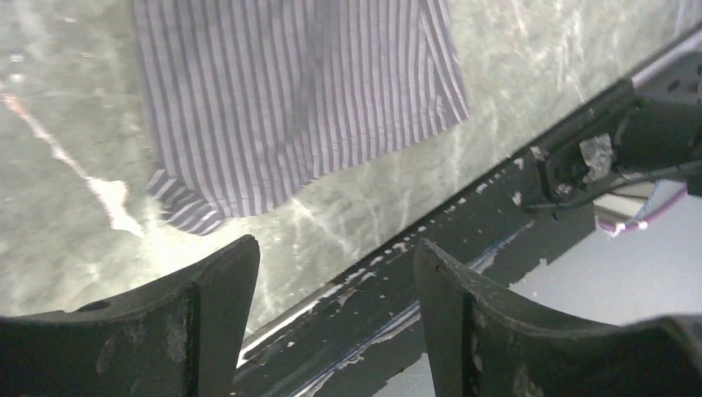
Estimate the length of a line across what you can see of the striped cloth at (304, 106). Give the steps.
Real span ≈ 20.0 cm
Edges: (149, 119), (464, 94)
Span in pixels = √((464 - 149)² + (119 - 94)²) = 316 px
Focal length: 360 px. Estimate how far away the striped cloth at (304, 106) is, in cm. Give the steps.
Distance from the camera = focal length · real span / span in pixels = 360 · 20.0 / 316 = 22.8 cm
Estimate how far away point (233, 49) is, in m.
0.192
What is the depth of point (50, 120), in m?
0.172
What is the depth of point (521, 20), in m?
0.254
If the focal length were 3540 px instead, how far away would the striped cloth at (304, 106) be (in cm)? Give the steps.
Distance from the camera = focal length · real span / span in pixels = 3540 · 20.0 / 316 = 224.1 cm
